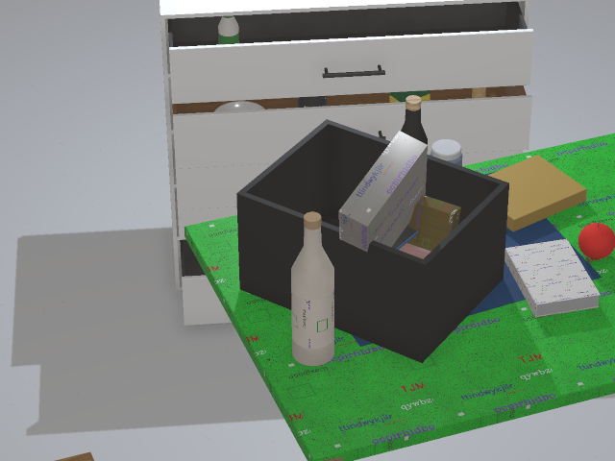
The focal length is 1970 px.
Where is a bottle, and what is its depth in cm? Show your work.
Pixel: (312, 299)
Edge pixels: (291, 289), (333, 289)
Apparent size = 333 − 291 = 42 px
True size ≈ 7.4 cm
Depth = focal length × true size / apparent size = 1970 × 7.4 / 42 = 347.1 cm
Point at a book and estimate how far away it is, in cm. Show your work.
Pixel: (552, 278)
Edge pixels: (517, 283), (586, 272)
Apparent size = √((586 − 517)² + (283 − 272)²) = 70 px
True size ≈ 13.2 cm
Depth = focal length × true size / apparent size = 1970 × 13.2 / 70 = 371.5 cm
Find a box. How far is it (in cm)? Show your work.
Pixel: (386, 195)
Edge pixels: (353, 245), (426, 145)
Apparent size = √((426 − 353)² + (245 − 145)²) = 124 px
True size ≈ 22.0 cm
Depth = focal length × true size / apparent size = 1970 × 22.0 / 124 = 349.5 cm
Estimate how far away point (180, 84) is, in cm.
458.9
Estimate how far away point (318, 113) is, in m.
4.630
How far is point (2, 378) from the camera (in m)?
4.829
